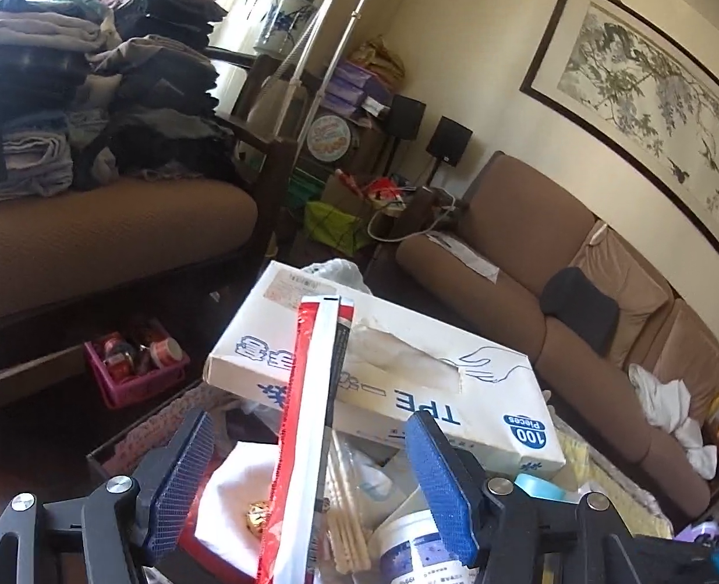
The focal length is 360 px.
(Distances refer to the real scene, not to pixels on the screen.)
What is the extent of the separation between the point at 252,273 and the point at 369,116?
117.0 centimetres

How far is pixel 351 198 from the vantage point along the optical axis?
141.3cm

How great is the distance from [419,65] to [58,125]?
1.918 m

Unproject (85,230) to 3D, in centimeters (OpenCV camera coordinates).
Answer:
(-42.6, -10.7, 43.9)

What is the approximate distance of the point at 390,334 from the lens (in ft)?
0.885

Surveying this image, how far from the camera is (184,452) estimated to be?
8.0cm

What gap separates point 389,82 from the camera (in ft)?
5.700

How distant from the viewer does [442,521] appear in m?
0.077

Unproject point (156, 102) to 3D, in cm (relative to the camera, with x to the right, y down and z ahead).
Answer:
(-41.3, -41.7, 59.7)

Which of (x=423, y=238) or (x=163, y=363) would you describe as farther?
(x=423, y=238)

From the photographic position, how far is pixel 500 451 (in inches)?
8.14

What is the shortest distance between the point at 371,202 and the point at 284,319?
1.202 meters

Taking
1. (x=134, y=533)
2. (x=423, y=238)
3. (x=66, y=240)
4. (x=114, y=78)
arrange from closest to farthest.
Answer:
(x=134, y=533) < (x=66, y=240) < (x=114, y=78) < (x=423, y=238)

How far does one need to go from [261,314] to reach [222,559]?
0.515ft

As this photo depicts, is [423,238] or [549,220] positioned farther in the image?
[549,220]

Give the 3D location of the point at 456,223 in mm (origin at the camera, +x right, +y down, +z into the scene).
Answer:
(475, -333, 1689)

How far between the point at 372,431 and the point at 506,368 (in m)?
0.153

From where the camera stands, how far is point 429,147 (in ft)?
5.723

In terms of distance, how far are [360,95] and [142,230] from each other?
1454 mm

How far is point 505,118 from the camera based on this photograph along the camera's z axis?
1.671m

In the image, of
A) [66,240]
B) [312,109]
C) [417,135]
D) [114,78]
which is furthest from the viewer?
[417,135]

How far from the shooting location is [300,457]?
0.140 m

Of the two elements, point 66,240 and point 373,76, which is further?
point 373,76
